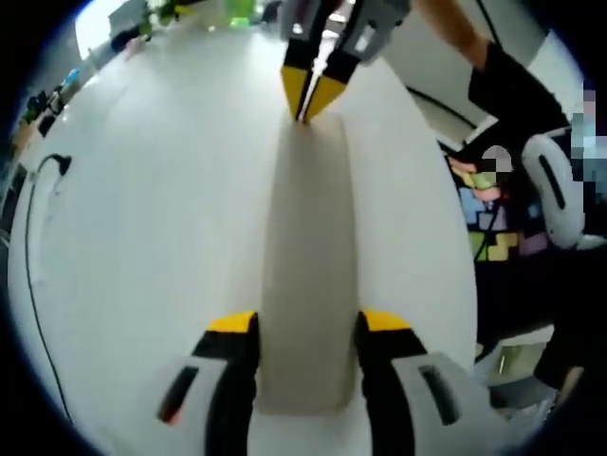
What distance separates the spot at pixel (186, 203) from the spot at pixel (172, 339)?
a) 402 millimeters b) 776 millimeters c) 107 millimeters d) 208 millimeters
c)
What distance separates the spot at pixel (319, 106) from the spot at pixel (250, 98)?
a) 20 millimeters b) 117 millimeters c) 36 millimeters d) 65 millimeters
b)
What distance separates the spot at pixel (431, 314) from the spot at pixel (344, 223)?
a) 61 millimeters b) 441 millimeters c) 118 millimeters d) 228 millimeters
c)
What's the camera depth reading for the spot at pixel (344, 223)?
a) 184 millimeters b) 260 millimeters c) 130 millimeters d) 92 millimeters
c)
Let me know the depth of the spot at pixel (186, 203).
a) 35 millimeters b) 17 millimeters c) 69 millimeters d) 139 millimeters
d)
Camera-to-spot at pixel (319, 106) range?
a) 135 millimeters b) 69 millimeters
a)
